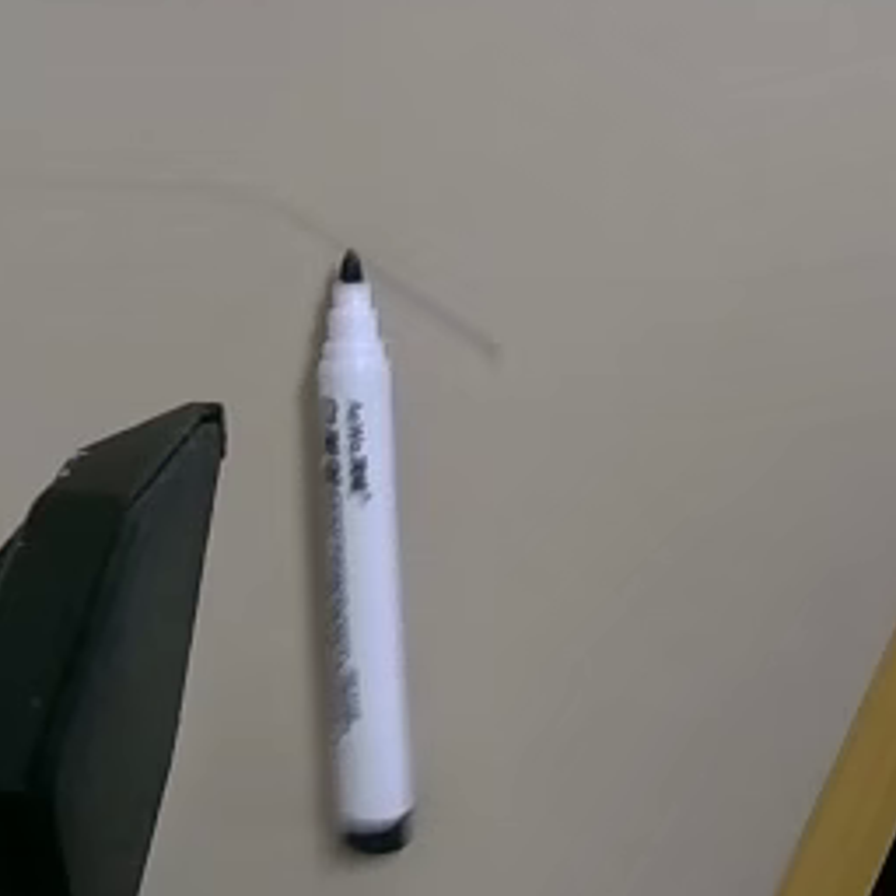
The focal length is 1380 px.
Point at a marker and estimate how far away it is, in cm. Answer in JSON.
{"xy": [358, 372], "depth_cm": 27.3}
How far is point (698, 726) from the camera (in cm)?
29.7
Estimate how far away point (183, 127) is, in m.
0.270
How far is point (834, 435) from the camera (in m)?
0.292
